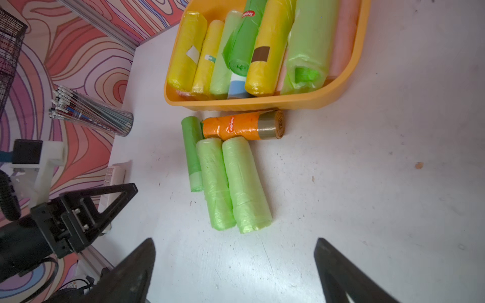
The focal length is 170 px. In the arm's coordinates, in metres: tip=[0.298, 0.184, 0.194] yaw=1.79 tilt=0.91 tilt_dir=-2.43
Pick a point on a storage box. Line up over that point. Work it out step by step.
Storage box: pixel (249, 104)
Spot straight below the gripper: (301, 224)
Error right in the image: about -0.043 m
Error up in the image: about 0.159 m
Image right, in the arm's axes = (cos(yaw), sin(yaw)) = (cos(1.79), sin(1.79)) = (-0.217, 0.976)
Image up, in the arm's axes = (-sin(yaw), cos(yaw)) = (-0.976, -0.217)
Move = error right * image right + error up * image up = -0.043 * (-0.217, 0.976) + 0.159 * (-0.976, -0.217) = (-0.146, -0.076) m
Goal = tip + move = (0.298, 0.184) + (-0.146, -0.076) = (0.152, 0.108) m
Distance to move = sqrt((-0.146)^2 + (-0.076)^2) = 0.165 m
Already lined up (within 0.02 m)? 0.165 >= 0.02, so no
